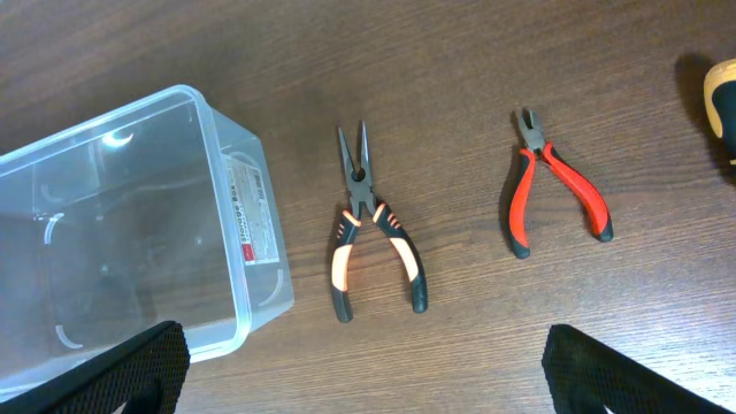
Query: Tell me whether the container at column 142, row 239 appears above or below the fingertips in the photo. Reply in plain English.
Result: In the photo, the container at column 142, row 239 is above the fingertips.
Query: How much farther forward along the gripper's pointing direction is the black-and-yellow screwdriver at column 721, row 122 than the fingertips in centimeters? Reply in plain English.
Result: 18cm more.
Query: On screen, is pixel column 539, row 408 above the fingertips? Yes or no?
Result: No.
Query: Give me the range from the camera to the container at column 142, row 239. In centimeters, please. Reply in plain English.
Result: Its depth is about 38cm.
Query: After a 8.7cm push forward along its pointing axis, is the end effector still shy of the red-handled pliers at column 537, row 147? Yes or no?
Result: Yes
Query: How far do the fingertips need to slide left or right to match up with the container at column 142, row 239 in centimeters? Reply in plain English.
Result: Close to 23cm left.
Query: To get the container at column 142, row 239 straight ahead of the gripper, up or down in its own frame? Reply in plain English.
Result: Go down.
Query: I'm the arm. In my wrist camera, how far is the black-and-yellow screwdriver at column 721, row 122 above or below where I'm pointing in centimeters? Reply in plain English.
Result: Roughly 2cm up.
